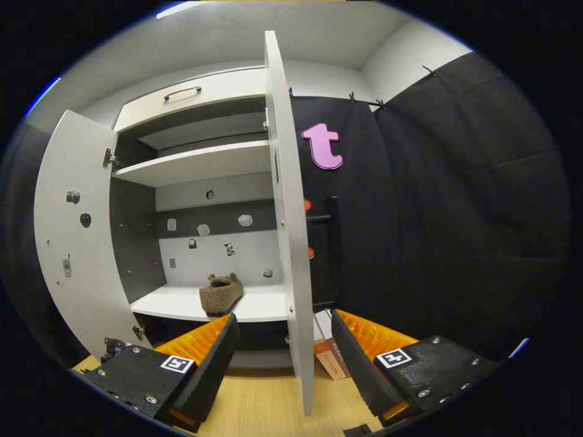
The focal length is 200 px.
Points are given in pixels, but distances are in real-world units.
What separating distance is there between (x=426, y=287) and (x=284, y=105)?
0.998 metres

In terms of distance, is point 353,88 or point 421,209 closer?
point 421,209

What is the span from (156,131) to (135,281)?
581 mm

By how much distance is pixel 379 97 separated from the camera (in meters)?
1.392

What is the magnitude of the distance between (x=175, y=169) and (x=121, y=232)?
0.289 m

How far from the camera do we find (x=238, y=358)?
0.450 m

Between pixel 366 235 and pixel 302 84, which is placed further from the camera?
pixel 302 84

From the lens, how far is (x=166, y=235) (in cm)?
66.5

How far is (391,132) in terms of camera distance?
911 mm

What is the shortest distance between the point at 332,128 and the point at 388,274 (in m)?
0.887

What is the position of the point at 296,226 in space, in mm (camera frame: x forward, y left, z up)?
(150, -4, -7)

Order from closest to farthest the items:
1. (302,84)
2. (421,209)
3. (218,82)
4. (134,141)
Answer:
(218,82), (134,141), (421,209), (302,84)

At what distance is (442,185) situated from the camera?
25.99 inches

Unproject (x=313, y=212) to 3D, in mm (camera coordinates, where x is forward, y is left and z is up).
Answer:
(838, -97, 29)

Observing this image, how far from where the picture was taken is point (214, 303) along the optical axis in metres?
0.394

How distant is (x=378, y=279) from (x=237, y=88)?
1.032 meters

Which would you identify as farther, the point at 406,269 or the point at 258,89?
the point at 406,269

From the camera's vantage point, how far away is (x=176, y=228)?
672 millimetres

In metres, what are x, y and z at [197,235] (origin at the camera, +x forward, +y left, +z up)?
(0.681, 0.362, -0.072)

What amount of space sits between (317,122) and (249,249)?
78.4 centimetres

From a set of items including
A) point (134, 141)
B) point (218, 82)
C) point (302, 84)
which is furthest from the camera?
point (302, 84)

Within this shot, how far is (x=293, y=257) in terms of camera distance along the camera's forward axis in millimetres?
150

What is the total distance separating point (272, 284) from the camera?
0.659 meters
